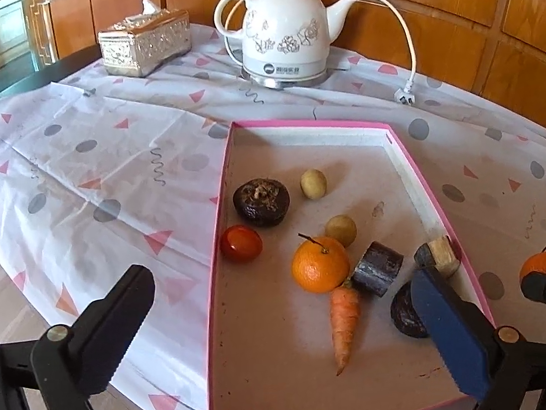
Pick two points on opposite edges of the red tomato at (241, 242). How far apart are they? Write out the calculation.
Real size ≈ 2.8 cm
Edge pixels: (241, 225), (241, 263)
Size in pixels = 263 - 225 = 38 px
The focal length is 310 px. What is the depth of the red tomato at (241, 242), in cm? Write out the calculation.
Distance = focal length * real size / size in pixels = 310 * 2.8 / 38 = 22.8 cm
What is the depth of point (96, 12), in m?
0.79
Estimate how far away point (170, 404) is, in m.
0.16
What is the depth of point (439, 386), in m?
0.15
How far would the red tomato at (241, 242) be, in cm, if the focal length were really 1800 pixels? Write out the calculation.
Distance = focal length * real size / size in pixels = 1800 * 2.8 / 38 = 132.6 cm
